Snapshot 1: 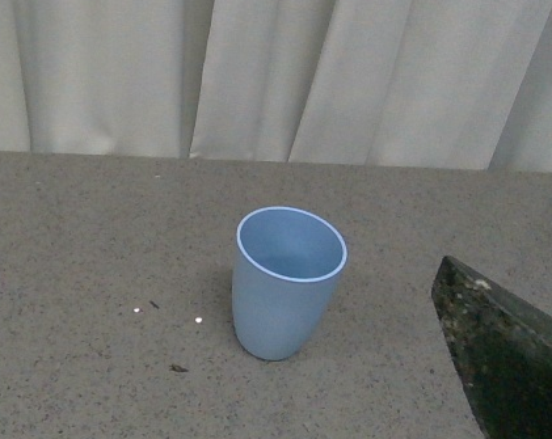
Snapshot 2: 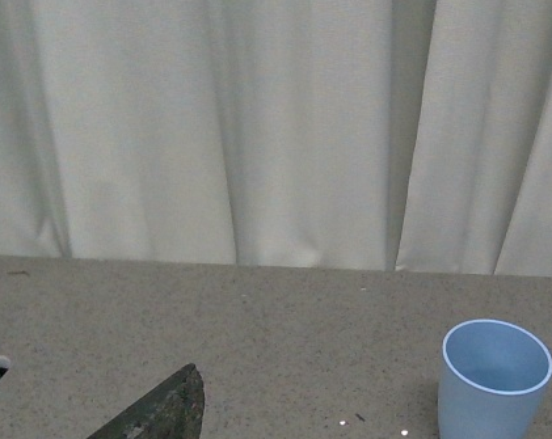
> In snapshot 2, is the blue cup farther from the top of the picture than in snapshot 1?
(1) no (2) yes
2
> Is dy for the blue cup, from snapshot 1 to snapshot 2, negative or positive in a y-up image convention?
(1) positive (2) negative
2
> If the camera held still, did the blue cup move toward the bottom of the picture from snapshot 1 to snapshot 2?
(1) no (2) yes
2
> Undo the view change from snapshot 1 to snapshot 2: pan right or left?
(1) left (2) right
2
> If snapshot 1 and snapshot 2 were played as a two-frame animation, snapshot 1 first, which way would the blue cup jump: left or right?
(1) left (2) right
2
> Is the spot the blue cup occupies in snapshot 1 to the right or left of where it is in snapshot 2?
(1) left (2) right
1
